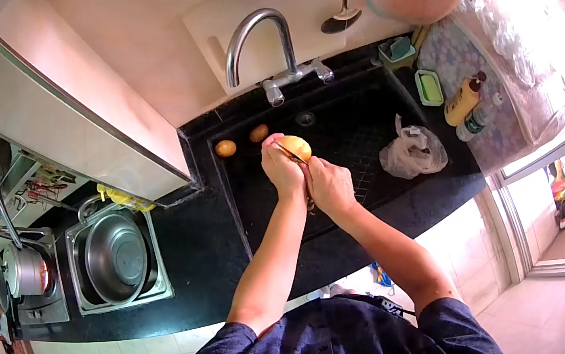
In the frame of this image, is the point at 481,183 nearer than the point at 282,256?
No

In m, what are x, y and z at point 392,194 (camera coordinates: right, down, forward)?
(0.320, 0.052, 0.669)

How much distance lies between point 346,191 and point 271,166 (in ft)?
0.463

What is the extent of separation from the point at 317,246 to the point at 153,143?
48.8 centimetres

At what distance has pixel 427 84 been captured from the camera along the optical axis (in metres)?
0.683

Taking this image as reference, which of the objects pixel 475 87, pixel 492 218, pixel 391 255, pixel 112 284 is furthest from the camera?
pixel 492 218

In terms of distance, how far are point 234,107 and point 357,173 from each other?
1.423 feet

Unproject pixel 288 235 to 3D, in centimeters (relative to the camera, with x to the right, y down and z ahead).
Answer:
(1.1, 9.9, 41.7)

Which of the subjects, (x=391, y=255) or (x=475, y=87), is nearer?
(x=391, y=255)

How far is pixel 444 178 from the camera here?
2.061ft

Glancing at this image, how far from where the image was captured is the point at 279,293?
0.389 metres

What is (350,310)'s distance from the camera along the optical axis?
397 mm

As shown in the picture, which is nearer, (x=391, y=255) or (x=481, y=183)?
(x=391, y=255)

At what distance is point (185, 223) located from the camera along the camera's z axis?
0.701 m

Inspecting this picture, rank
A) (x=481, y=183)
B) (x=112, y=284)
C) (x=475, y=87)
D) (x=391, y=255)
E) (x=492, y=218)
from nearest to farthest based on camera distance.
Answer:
(x=391, y=255) → (x=475, y=87) → (x=481, y=183) → (x=112, y=284) → (x=492, y=218)

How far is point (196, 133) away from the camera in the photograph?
2.547 feet

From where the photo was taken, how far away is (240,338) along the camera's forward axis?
276mm

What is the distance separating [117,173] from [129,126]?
0.541m

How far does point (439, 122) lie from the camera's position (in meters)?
0.684

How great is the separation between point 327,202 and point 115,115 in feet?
1.401

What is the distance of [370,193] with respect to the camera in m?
0.689

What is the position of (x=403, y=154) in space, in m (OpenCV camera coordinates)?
(0.348, -0.061, 0.648)

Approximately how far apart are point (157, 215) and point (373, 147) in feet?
2.438
